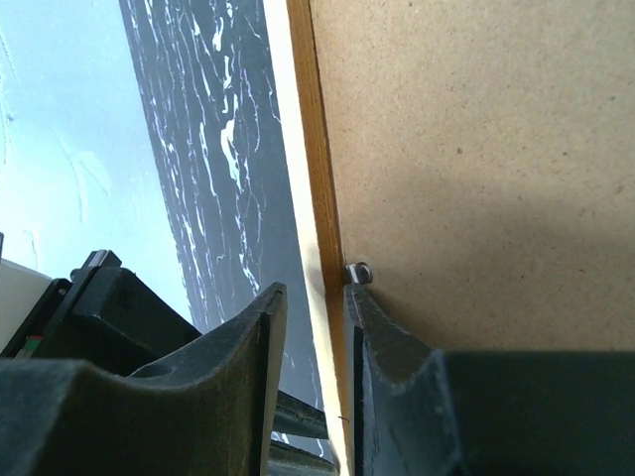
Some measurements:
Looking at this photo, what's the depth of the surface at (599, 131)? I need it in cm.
Maybe 6.9 centimeters.
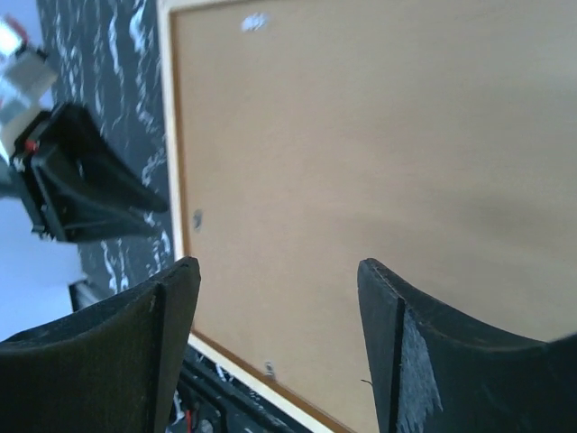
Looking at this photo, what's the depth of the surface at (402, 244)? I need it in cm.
Maybe 23.5 centimeters.
